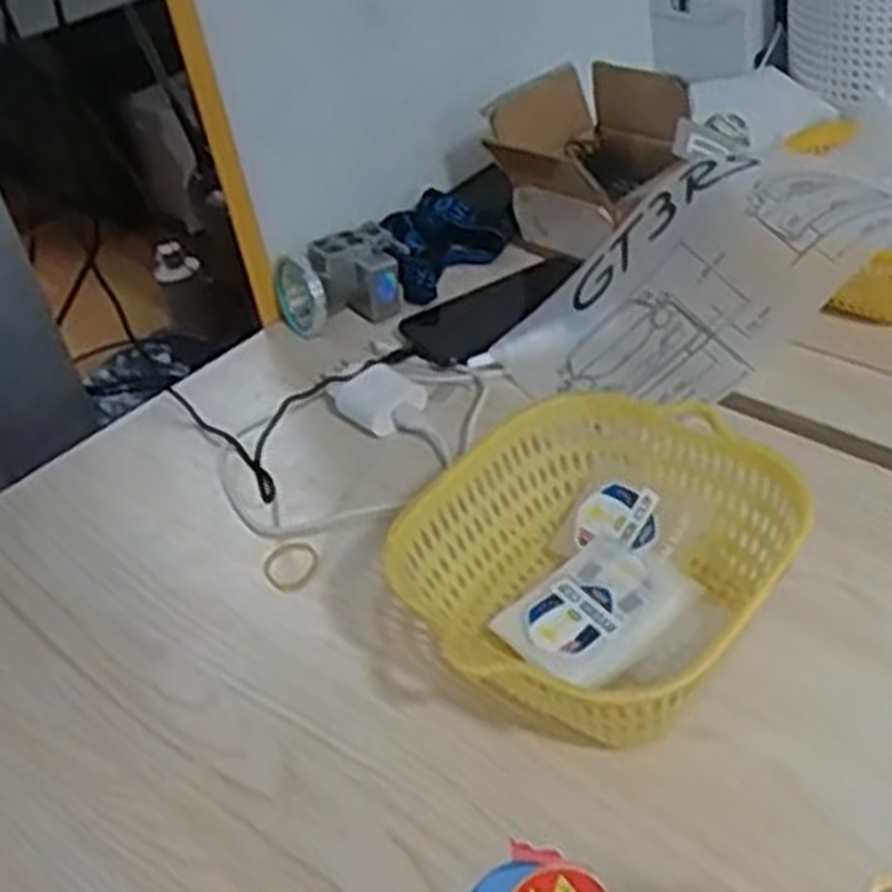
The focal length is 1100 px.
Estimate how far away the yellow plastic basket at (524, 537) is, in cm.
50.5
